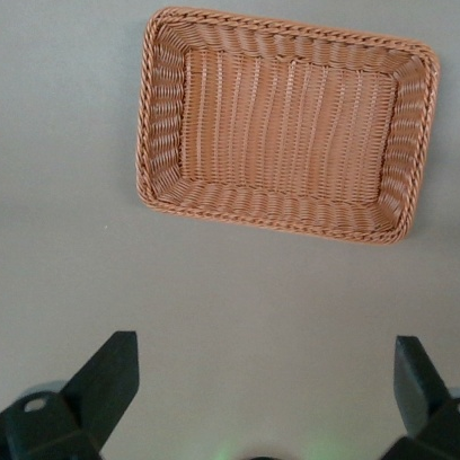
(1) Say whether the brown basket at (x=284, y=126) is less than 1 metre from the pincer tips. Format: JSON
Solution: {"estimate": true}
